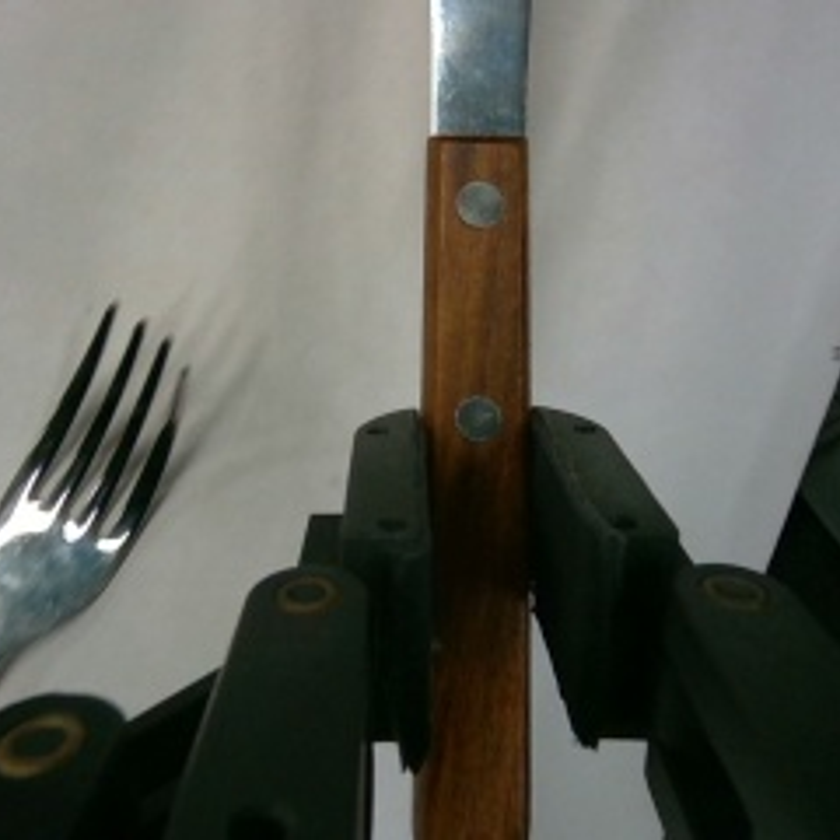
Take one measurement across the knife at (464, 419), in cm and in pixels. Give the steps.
Real size ≈ 1.2 cm
Edges: (425, 419), (526, 419)
Apparent size = 526 − 425 = 101 px
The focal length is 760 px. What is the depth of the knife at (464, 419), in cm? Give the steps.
Depth = focal length × real size / apparent size = 760 × 1.2 / 101 = 9.0 cm
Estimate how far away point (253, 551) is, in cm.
14.6
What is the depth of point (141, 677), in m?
0.143
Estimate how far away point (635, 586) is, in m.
0.068
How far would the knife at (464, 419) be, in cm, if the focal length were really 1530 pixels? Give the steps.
Depth = focal length × real size / apparent size = 1530 × 1.2 / 101 = 18.2 cm
